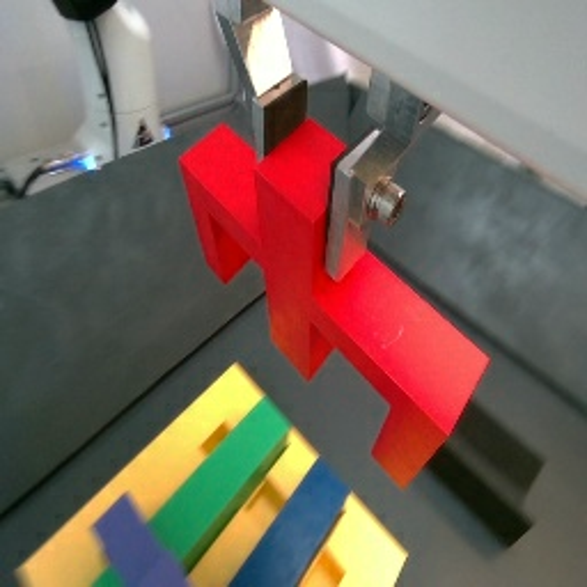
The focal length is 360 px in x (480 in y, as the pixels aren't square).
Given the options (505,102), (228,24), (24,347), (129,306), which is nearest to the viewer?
(505,102)

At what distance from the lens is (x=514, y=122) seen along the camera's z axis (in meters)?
0.06

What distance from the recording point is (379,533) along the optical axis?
33.1cm

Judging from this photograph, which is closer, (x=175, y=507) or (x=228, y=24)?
(x=228, y=24)

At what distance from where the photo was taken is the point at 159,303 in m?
0.46

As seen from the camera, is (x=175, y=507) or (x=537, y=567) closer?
(x=175, y=507)

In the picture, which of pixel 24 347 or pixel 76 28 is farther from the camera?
pixel 76 28

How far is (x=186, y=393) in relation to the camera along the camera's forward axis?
45.4 cm

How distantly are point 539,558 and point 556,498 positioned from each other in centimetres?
7.2

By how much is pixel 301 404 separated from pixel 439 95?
0.42 metres

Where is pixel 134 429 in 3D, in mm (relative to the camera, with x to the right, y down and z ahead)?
(-178, 118, 418)

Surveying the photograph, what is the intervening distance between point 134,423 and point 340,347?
355mm

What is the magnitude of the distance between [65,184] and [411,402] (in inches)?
16.29

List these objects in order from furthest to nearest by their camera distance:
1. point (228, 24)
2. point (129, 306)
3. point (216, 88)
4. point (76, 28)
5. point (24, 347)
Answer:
point (216, 88) > point (76, 28) > point (129, 306) > point (24, 347) > point (228, 24)

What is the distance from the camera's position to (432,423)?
0.12 meters

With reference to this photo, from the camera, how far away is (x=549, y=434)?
1.579 ft

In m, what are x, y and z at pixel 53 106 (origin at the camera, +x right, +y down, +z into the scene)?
(-0.489, -0.299, 0.748)

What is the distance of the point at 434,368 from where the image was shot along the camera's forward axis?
13.2cm

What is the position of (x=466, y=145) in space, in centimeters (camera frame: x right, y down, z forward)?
(31.4, -19.7, 62.2)

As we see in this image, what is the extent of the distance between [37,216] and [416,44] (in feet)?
1.40

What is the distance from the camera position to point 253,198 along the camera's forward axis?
0.563 feet

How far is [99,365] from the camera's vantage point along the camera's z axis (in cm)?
40.8

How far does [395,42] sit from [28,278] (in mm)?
418
